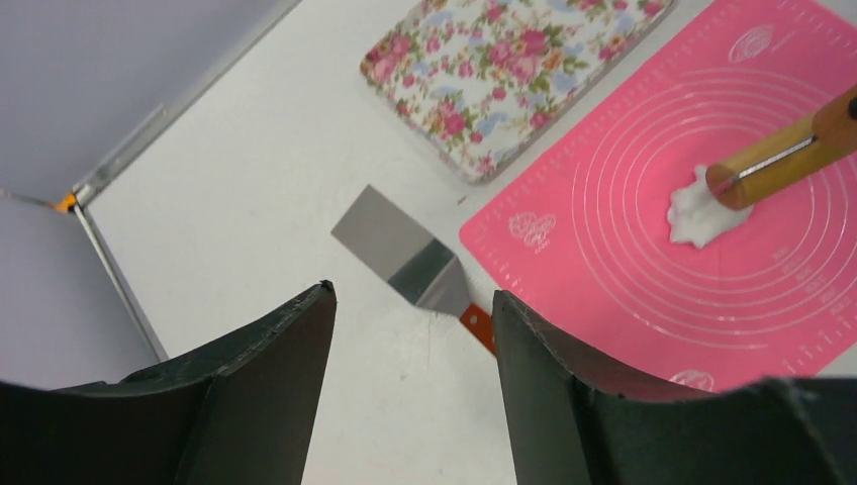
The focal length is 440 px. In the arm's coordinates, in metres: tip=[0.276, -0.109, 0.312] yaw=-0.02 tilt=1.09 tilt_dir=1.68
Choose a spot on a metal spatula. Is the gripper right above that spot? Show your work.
Metal spatula: at (397, 248)
Where the gripper would land: (495, 321)
Error right in the picture ~ -0.104 m
Error up in the picture ~ 0.078 m
Picture right, in the arm's axes = (cos(yaw), sin(yaw)) = (cos(-0.02), sin(-0.02)) = (1.000, -0.020)
Picture up, in the arm's axes = (-sin(yaw), cos(yaw)) = (0.020, 1.000)
Move = error right * picture right + error up * picture up = -0.104 * (1.000, -0.020) + 0.078 * (0.020, 1.000) = (-0.102, 0.080) m
Target = tip + move = (0.276, -0.109) + (-0.102, 0.080) = (0.174, -0.029) m
Length of the move = sqrt((-0.102)**2 + 0.080**2) = 0.130 m
Lined up (within 0.02 m)? 0.130 >= 0.02, so no
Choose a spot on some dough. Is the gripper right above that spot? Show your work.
Dough: at (700, 219)
Where the gripper would land: (495, 321)
Error right in the picture ~ 0.185 m
Error up in the picture ~ 0.089 m
Picture right, in the arm's axes = (cos(yaw), sin(yaw)) = (cos(-0.02), sin(-0.02)) = (1.000, -0.020)
Picture up, in the arm's axes = (-sin(yaw), cos(yaw)) = (0.020, 1.000)
Move = error right * picture right + error up * picture up = 0.185 * (1.000, -0.020) + 0.089 * (0.020, 1.000) = (0.187, 0.085) m
Target = tip + move = (0.276, -0.109) + (0.187, 0.085) = (0.463, -0.024) m
Length of the move = sqrt(0.187**2 + 0.085**2) = 0.205 m
Lined up (within 0.02 m)? 0.205 >= 0.02, so no
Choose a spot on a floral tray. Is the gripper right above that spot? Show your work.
Floral tray: at (480, 68)
Where the gripper would land: (495, 321)
Error right in the picture ~ -0.010 m
Error up in the picture ~ 0.274 m
Picture right, in the arm's axes = (cos(yaw), sin(yaw)) = (cos(-0.02), sin(-0.02)) = (1.000, -0.020)
Picture up, in the arm's axes = (-sin(yaw), cos(yaw)) = (0.020, 1.000)
Move = error right * picture right + error up * picture up = -0.010 * (1.000, -0.020) + 0.274 * (0.020, 1.000) = (-0.005, 0.274) m
Target = tip + move = (0.276, -0.109) + (-0.005, 0.274) = (0.271, 0.165) m
Length of the move = sqrt((-0.005)**2 + 0.274**2) = 0.274 m
Lined up (within 0.02 m)? 0.274 >= 0.02, so no
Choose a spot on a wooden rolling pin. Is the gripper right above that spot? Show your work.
Wooden rolling pin: at (817, 140)
Where the gripper would land: (495, 321)
Error right in the picture ~ 0.220 m
Error up in the picture ~ 0.110 m
Picture right, in the arm's axes = (cos(yaw), sin(yaw)) = (cos(-0.02), sin(-0.02)) = (1.000, -0.020)
Picture up, in the arm's axes = (-sin(yaw), cos(yaw)) = (0.020, 1.000)
Move = error right * picture right + error up * picture up = 0.220 * (1.000, -0.020) + 0.110 * (0.020, 1.000) = (0.222, 0.106) m
Target = tip + move = (0.276, -0.109) + (0.222, 0.106) = (0.498, -0.003) m
Length of the move = sqrt(0.222**2 + 0.106**2) = 0.246 m
Lined up (within 0.02 m)? 0.246 >= 0.02, so no
